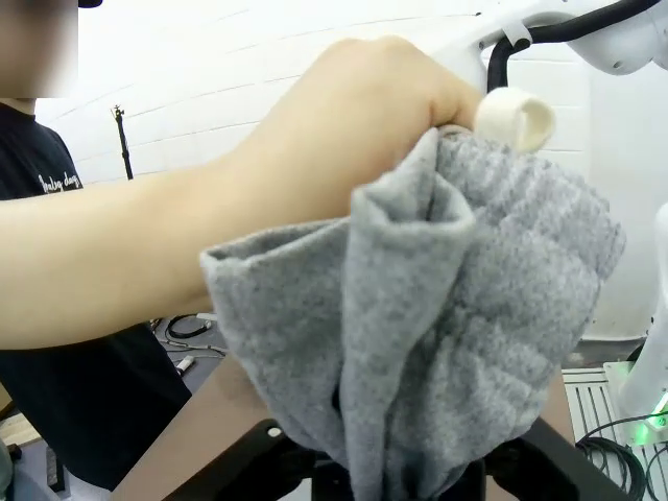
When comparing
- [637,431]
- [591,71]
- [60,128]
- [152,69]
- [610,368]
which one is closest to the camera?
[637,431]

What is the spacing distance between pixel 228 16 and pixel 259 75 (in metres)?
0.376

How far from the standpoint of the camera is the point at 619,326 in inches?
63.41

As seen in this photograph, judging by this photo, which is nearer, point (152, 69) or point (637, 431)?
point (637, 431)

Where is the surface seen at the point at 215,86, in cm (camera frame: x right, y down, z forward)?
(-61.4, -88.7, 177.5)

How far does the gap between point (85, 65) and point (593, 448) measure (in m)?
3.064

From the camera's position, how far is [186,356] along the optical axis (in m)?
2.075

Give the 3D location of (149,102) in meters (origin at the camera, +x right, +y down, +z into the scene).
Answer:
(-1.088, -0.908, 1.936)

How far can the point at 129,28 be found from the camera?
1.741 meters

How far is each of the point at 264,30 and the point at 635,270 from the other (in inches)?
86.14

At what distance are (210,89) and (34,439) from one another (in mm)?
2225

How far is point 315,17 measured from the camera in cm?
148.3

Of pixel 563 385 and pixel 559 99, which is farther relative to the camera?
pixel 559 99

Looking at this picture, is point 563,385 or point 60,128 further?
point 60,128

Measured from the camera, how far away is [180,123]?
1936mm

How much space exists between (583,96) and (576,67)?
131mm

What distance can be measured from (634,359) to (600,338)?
134.8 cm

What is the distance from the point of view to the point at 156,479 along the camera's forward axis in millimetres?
413

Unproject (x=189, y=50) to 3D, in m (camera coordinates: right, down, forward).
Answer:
(-0.771, -1.102, 1.722)

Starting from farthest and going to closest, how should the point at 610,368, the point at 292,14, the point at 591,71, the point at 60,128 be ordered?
the point at 60,128 > the point at 292,14 > the point at 591,71 > the point at 610,368

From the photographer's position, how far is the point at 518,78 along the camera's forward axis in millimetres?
1348

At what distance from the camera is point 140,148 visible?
209.8 centimetres

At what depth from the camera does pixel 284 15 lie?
59.58 inches
